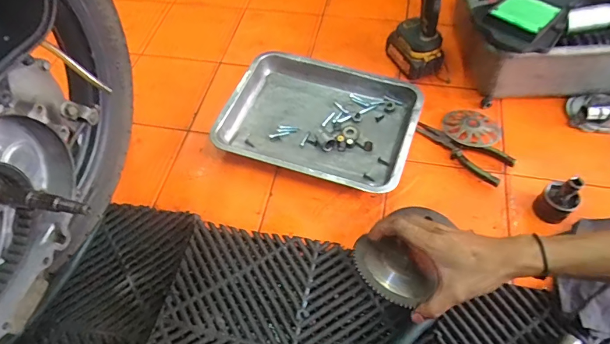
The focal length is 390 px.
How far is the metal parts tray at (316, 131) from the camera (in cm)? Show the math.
Edges: (232, 93), (410, 144)
Real size ≈ 35.6 cm
Size in pixels = √((410 − 232)² + (144 − 93)²) = 185 px
Distance from the camera = focal length × real size ÷ size in pixels = 390 × 35.6 ÷ 185 = 75.0 cm
